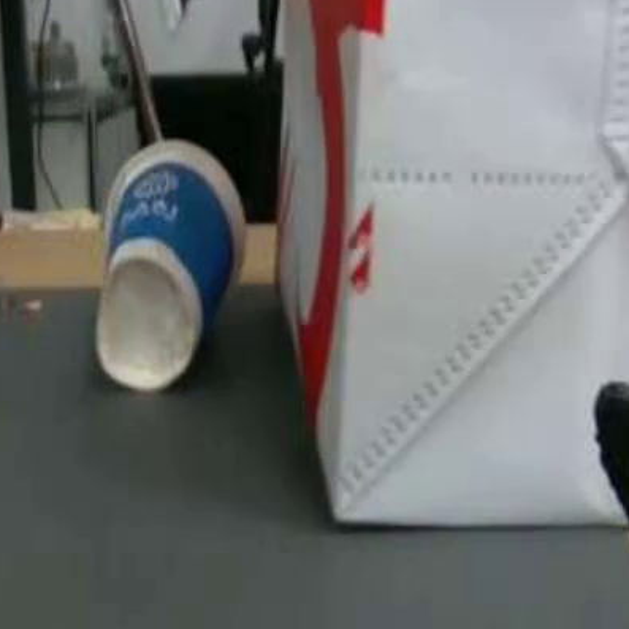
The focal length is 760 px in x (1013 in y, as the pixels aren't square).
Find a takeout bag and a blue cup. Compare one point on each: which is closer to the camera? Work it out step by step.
Takeout bag: pixel (585, 190), depth ≈ 24.7 cm
Blue cup: pixel (165, 259), depth ≈ 39.3 cm
Depths: 24.7 < 39.3
Closer: takeout bag
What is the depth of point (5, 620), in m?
0.239
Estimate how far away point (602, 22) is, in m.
0.238
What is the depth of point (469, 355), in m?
0.256
